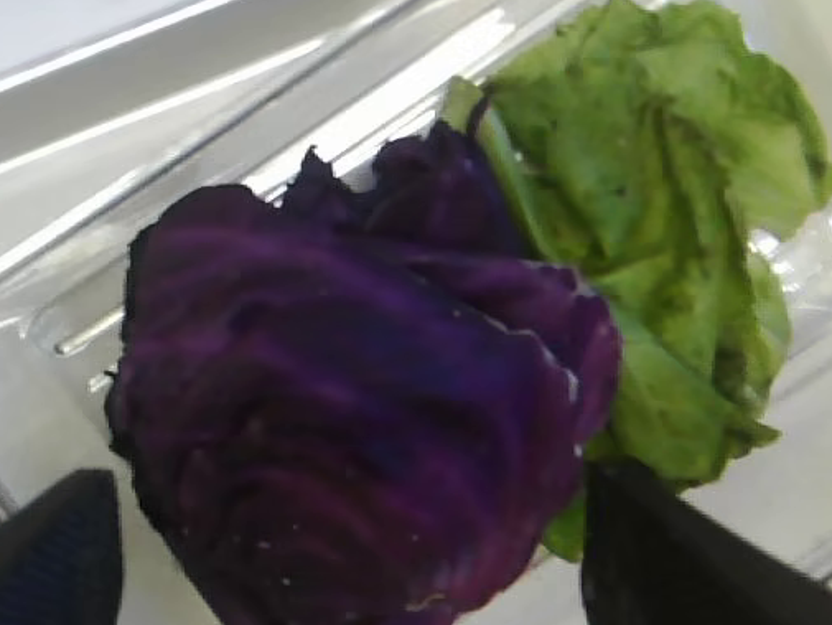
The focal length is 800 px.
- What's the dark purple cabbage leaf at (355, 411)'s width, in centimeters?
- 9.5 cm
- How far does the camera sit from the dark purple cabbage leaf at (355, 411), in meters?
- 0.150 m
